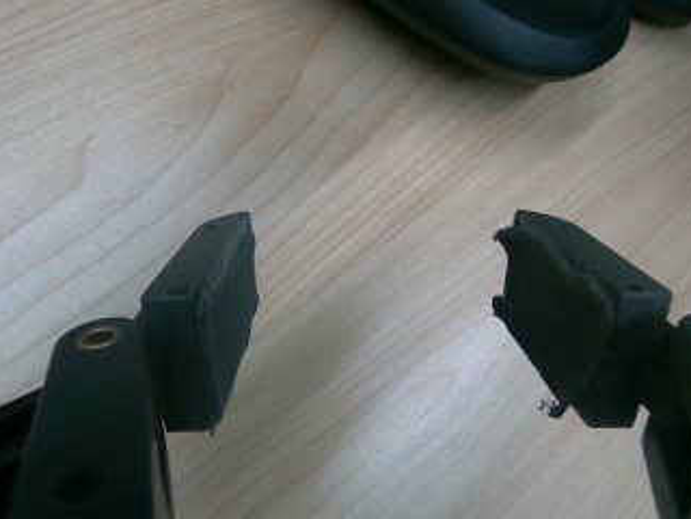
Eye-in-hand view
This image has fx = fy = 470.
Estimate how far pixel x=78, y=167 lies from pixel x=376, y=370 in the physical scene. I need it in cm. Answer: around 11.5 cm
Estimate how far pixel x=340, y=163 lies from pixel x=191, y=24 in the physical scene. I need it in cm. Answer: around 7.5 cm
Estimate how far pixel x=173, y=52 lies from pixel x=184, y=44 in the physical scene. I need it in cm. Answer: around 0.5 cm
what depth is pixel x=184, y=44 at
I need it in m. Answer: around 0.168 m
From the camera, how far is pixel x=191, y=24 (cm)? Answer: around 17.1 cm
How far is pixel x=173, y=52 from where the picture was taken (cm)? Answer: around 16.7 cm
